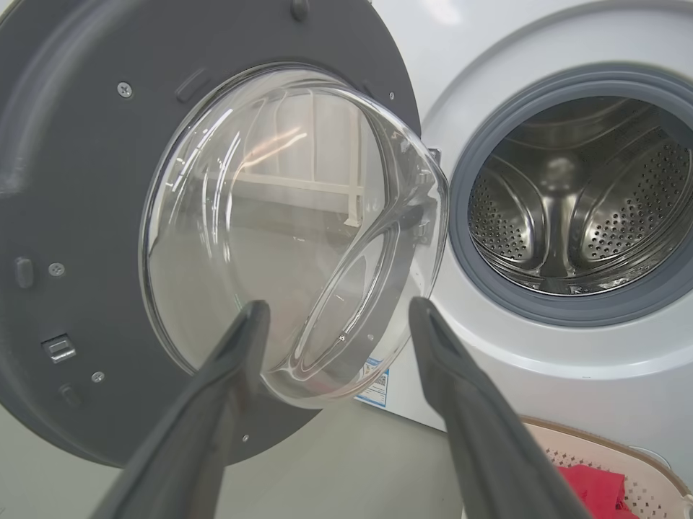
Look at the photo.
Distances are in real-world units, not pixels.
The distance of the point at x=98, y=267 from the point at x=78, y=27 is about 120 millimeters.
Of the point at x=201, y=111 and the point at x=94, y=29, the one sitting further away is the point at x=201, y=111.
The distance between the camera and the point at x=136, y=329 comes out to 211 millimeters.
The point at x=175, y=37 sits 187 millimeters from the camera.
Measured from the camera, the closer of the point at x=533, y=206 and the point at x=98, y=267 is the point at x=98, y=267.
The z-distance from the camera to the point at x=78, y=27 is 155 millimeters.
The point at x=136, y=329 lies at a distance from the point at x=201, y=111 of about 140 millimeters.
